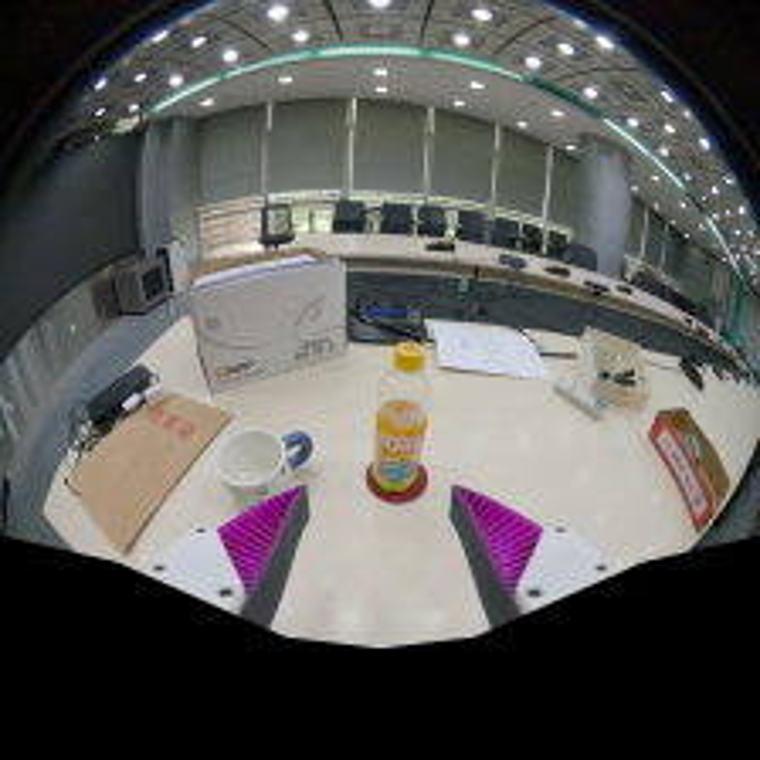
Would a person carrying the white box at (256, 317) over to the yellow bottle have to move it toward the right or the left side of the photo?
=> right
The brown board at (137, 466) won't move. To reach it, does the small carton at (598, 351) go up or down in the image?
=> down
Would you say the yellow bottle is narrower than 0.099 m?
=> yes
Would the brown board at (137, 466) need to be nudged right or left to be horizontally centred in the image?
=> right
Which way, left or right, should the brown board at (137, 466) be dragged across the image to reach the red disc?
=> right
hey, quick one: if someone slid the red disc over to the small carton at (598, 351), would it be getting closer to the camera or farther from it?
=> farther
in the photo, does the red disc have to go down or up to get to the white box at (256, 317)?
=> up
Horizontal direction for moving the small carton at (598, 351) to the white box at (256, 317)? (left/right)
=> left
